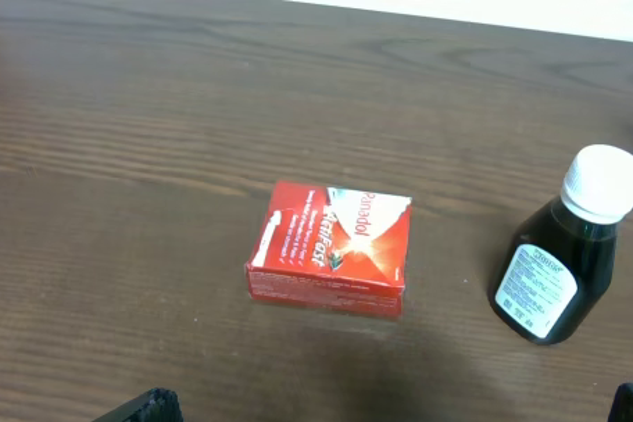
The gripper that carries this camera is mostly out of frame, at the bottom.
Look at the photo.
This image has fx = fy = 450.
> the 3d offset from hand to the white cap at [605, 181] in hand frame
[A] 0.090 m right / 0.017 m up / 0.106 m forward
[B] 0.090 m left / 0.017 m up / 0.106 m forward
[A]
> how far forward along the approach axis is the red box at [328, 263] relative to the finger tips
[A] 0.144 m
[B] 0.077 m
[A]
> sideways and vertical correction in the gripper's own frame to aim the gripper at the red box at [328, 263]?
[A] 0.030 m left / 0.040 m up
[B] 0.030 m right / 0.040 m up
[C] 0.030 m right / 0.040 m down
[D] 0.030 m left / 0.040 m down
[D]
